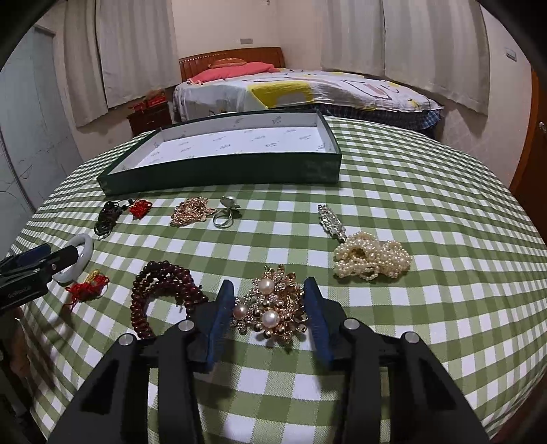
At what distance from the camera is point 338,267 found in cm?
12.5

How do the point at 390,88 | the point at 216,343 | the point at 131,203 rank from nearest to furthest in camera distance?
the point at 216,343, the point at 131,203, the point at 390,88

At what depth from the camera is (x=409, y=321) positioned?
0.097 metres

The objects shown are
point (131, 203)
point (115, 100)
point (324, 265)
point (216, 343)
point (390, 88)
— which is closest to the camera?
point (216, 343)

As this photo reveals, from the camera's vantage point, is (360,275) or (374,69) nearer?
(360,275)

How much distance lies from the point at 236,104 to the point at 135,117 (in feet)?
5.606

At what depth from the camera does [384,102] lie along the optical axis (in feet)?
2.282

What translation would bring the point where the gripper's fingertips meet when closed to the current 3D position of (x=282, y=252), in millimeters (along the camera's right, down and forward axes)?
(10, -23, 18)

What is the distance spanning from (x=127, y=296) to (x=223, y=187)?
0.468 ft

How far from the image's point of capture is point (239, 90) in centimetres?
51.6

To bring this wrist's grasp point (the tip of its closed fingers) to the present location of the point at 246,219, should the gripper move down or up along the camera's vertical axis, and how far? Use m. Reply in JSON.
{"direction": "up", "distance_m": 0.049}

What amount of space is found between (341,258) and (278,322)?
0.197 feet

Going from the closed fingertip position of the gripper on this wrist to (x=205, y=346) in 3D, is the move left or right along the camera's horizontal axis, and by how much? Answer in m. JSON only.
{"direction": "left", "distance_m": 0.023}

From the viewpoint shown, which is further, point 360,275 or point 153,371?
point 360,275

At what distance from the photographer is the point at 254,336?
0.105m

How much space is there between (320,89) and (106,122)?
2376 millimetres

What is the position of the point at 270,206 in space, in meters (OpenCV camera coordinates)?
(0.003, -0.025, 0.185)

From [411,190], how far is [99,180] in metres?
0.400

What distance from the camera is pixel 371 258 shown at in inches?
4.68

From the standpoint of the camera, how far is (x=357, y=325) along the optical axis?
0.232ft

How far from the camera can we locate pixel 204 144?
317mm

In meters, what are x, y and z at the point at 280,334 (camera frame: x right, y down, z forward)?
(0.007, 0.054, 0.102)

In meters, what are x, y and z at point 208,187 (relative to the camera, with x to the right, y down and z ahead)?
(-0.064, -0.051, 0.218)

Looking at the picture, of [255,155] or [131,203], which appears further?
[131,203]

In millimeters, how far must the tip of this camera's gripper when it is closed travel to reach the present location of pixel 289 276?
16

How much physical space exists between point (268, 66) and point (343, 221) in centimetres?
232.5

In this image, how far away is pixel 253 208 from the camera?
18.5 cm
